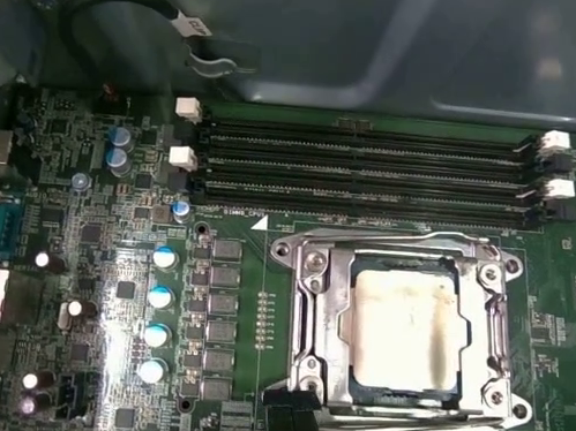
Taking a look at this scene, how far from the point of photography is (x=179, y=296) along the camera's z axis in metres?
0.174

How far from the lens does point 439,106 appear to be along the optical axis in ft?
0.658

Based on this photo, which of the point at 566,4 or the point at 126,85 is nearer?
the point at 566,4

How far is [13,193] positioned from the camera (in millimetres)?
175

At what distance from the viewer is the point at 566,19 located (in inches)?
5.81

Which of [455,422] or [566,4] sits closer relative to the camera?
[566,4]

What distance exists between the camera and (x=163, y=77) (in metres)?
0.185

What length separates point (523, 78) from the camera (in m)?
0.180

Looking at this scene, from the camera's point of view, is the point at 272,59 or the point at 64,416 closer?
the point at 64,416

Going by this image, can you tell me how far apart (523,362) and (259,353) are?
0.106 meters

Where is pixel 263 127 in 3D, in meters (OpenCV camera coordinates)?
(-0.010, -0.037, 0.194)

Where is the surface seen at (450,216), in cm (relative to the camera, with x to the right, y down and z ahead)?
(6.8, 0.0, 19.5)

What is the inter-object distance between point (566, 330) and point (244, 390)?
0.437 feet

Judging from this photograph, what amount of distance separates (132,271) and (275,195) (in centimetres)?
6.5

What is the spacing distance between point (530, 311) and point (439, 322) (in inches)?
1.72

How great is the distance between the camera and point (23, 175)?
169 mm

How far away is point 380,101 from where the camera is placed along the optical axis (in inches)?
7.82

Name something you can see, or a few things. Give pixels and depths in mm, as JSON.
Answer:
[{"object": "cpu", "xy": [402, 332], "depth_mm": 173}]
